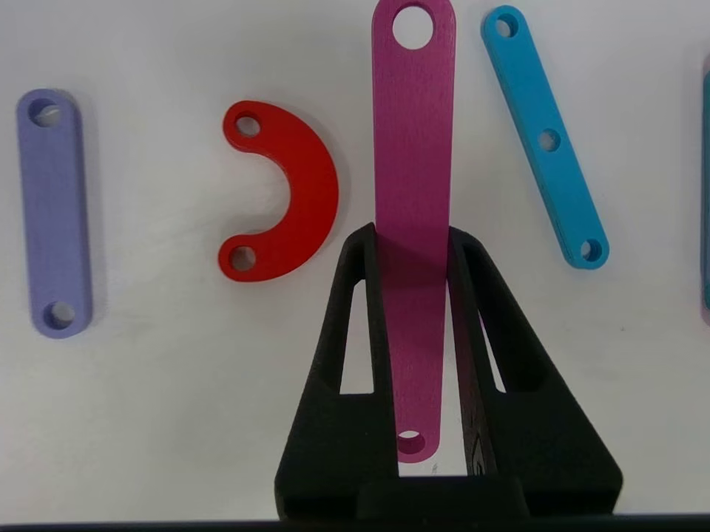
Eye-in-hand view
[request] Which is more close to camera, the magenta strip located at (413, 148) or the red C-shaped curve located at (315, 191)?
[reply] The magenta strip.
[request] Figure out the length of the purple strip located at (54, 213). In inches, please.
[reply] Approximately 3.5 in.
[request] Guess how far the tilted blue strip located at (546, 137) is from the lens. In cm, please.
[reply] It's 20.6 cm away.
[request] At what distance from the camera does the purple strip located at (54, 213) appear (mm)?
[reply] Close to 167 mm.
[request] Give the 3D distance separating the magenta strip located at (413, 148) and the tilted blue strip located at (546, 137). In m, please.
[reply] It comes to 0.117 m.
